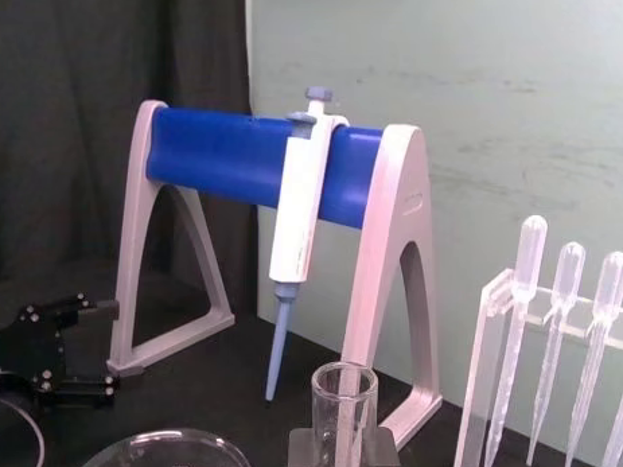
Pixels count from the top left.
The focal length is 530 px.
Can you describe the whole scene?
Lab equipment is set out on a black surface, with a pipette hanging from a stand in the middle and plastic droppers in a clear rack on the right. Clear glassware sits at the front, and part of a black mechanical gripper shows on the left. Behind it all are a dark curtain and a pale grey-green wall.
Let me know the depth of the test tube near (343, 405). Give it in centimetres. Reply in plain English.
The distance between the lens and the test tube near (343, 405) is 13.1 centimeters.
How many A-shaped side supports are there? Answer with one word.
Two
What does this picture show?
A white and blue pipette hangs from a blue bar on a stand, with clear glassware and a rack of plastic droppers nearby.
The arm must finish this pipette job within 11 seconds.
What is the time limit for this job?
The time limit is 11 seconds.
